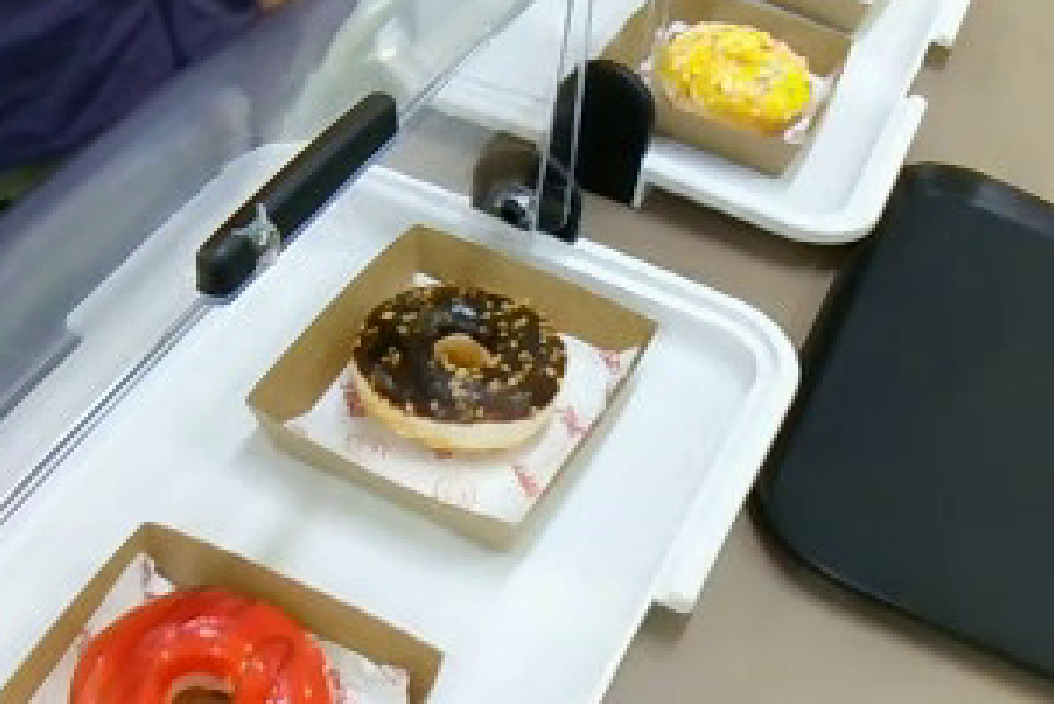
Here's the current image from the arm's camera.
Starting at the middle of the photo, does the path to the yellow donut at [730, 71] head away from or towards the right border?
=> towards
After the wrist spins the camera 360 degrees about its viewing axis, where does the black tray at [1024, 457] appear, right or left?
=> right
